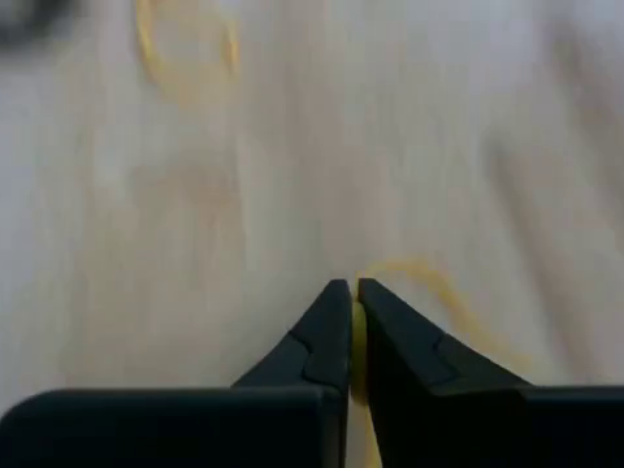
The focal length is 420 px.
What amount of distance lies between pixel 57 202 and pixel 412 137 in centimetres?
11.6

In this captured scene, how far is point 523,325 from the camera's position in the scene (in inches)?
5.02

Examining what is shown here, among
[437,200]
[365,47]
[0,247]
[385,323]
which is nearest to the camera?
[385,323]

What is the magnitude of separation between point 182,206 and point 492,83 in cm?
12.7

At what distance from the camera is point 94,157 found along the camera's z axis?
0.133 meters

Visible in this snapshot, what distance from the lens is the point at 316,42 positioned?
0.164 meters

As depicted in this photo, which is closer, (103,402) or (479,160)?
(103,402)

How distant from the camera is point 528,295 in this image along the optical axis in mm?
131

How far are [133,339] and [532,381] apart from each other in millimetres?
112

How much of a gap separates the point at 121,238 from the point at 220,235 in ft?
0.092

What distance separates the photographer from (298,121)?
0.485 feet

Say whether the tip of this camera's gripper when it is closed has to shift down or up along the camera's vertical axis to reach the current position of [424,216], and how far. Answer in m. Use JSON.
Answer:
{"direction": "up", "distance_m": 0.024}

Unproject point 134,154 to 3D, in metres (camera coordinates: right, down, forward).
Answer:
(-0.056, -0.025, 0.135)

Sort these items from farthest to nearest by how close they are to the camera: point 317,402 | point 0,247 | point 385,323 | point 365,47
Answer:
point 365,47, point 0,247, point 385,323, point 317,402

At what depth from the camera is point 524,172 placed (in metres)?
0.150

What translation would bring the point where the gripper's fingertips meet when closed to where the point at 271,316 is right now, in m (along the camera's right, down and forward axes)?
(-0.025, 0.004, 0.011)

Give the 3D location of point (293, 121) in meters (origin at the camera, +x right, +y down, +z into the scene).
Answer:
(-0.006, -0.039, 0.147)

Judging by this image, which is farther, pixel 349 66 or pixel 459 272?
pixel 349 66

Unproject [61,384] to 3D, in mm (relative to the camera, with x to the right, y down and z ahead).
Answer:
(-63, 38, 107)

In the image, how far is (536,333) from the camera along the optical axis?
0.127m

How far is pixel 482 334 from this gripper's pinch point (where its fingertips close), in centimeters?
4.2

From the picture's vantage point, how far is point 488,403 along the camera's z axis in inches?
1.64

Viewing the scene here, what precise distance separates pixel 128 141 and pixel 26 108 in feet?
0.113

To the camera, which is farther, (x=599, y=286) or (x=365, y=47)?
(x=365, y=47)

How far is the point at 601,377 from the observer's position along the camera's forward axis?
124 mm

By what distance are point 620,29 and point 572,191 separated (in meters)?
0.102

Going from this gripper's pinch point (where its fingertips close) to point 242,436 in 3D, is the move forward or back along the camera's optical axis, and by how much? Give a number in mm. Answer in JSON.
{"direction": "back", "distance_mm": 72}
